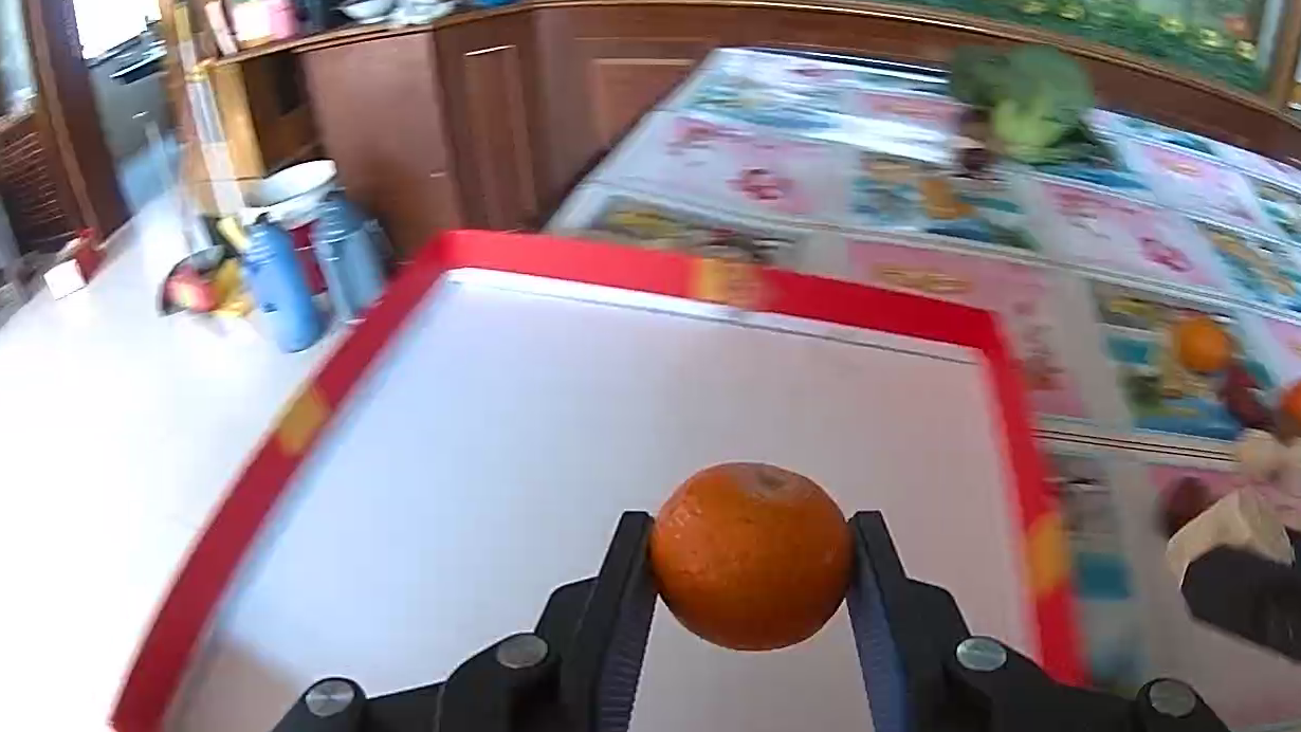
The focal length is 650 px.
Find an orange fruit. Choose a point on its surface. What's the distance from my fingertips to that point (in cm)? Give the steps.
Where the fingertips would meet: at (745, 537), depth ≈ 13.1 cm
Orange fruit: at (751, 551), depth ≈ 9.2 cm
Forward = object depth - fingertip depth = 9.2 - 13.1 = -3.9 cm
Right of the fingertips ≈ 0.1 cm
Down from the fingertips ≈ -0.8 cm
Straight-line distance = sqrt(forward^2 + right^2 + down^2) = sqrt((-3.9)^2 + 0.1^2 + (-0.8)^2) = 4.0 cm
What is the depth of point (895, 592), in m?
0.083
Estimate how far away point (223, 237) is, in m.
1.546
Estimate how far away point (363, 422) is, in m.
0.215
